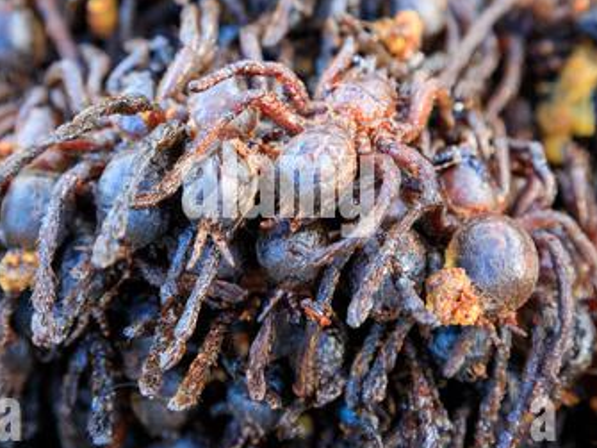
I'm curious how long the yellow seasoning bit located at (x=572, y=100) is. Answer in inches.
0.9

What depth does the camera see the yellow seasoning bit located at (x=572, y=100) at? Answer in inches.
8.6

